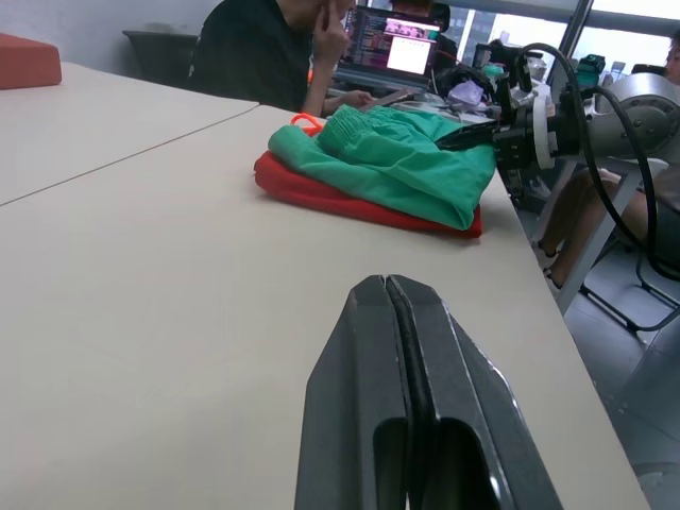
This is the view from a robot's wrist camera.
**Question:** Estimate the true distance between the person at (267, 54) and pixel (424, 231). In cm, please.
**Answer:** Around 76.1cm, point to point.

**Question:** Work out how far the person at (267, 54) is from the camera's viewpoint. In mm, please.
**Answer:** Approximately 953mm.

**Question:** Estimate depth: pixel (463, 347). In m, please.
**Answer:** Approximately 0.068m.

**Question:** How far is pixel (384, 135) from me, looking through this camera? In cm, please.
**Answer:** Around 40.5cm.

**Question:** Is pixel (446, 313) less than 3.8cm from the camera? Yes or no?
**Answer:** No

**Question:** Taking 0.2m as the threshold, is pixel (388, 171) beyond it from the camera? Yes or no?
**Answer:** Yes

